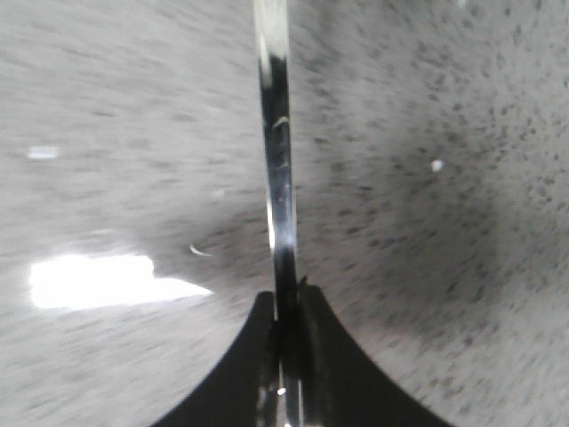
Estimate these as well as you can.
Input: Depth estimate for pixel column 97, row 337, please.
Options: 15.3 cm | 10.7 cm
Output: 15.3 cm
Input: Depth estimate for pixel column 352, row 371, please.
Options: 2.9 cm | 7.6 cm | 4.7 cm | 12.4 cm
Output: 7.6 cm
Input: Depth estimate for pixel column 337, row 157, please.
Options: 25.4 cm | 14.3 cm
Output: 14.3 cm
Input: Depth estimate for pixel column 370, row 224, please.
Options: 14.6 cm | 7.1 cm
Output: 14.6 cm
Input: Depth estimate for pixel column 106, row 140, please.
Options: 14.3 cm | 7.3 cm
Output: 14.3 cm
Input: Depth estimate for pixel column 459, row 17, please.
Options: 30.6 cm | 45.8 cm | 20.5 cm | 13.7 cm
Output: 13.7 cm
